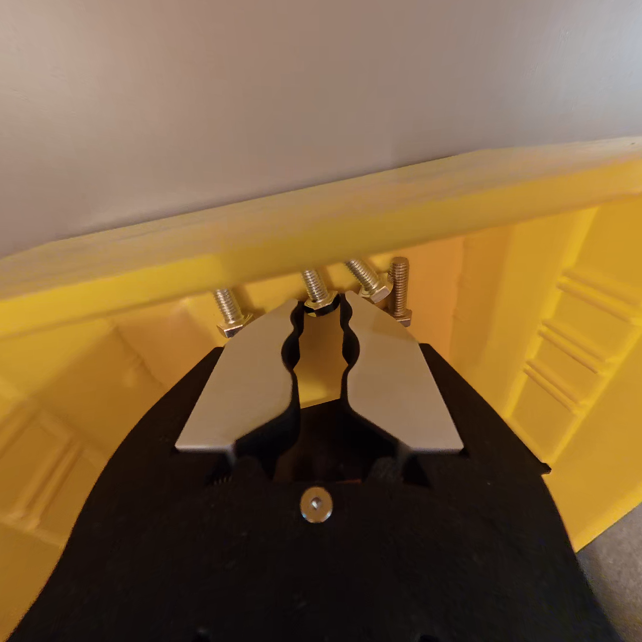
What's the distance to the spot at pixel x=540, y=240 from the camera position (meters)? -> 0.103 meters
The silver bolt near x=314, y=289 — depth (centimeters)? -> 12.9 centimeters
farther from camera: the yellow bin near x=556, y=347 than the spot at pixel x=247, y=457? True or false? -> True
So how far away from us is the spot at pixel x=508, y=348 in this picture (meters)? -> 0.134 meters
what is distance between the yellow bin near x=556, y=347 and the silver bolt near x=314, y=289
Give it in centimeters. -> 10.4 centimeters
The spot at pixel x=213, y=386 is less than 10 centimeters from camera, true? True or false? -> True
